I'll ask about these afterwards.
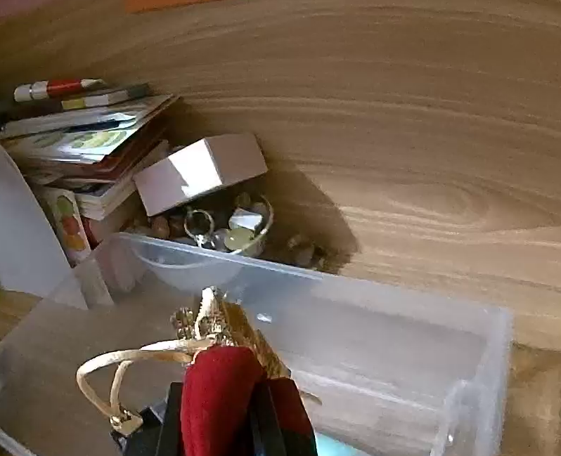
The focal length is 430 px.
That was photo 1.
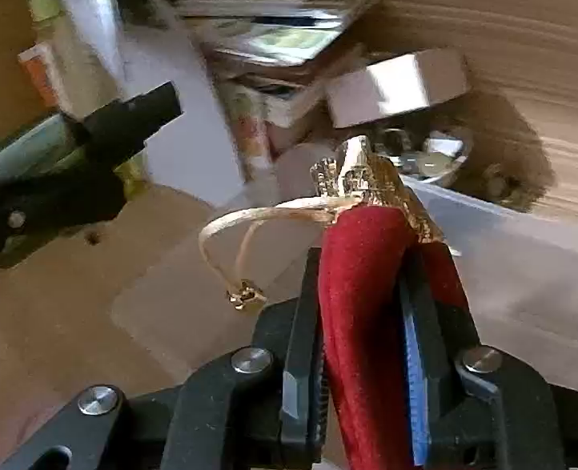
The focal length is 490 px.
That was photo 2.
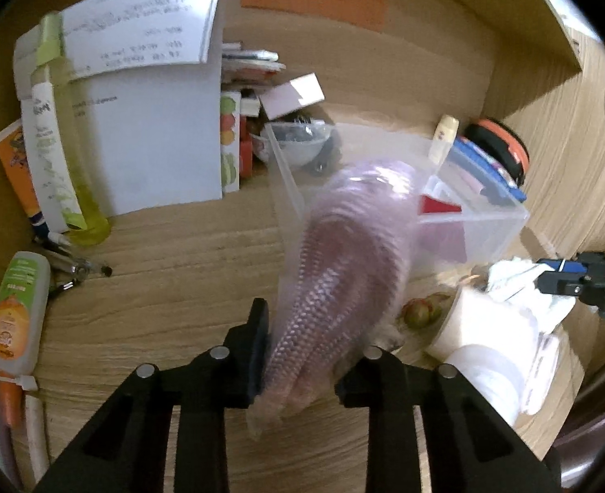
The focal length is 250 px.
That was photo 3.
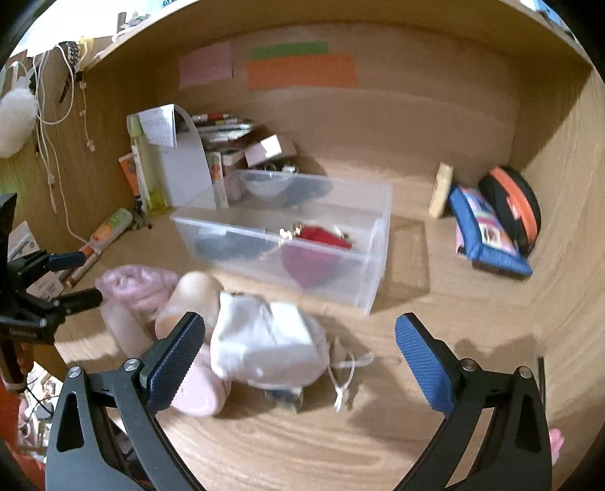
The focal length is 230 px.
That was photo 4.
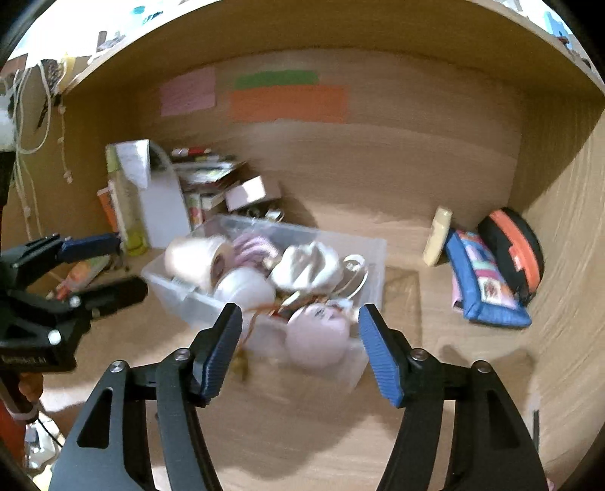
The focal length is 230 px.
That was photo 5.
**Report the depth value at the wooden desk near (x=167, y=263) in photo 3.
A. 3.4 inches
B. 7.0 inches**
B

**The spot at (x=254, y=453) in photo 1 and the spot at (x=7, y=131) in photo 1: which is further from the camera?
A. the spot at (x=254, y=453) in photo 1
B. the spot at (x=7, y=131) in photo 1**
B

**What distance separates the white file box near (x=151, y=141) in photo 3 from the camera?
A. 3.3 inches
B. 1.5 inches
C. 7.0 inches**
C

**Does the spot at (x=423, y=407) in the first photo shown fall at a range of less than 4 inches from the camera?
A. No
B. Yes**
A

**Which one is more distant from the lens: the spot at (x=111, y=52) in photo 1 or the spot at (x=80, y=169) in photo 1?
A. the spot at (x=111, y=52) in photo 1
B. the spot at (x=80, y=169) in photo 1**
A

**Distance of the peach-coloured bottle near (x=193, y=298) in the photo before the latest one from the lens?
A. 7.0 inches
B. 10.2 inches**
A

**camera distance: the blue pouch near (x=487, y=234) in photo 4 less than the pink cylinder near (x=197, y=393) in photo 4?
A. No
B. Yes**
A

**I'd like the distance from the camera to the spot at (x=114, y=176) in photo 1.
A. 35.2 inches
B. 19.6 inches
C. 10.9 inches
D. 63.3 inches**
C

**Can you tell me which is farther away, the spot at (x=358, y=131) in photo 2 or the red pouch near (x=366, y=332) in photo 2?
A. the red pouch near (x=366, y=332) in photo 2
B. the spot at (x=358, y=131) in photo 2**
B

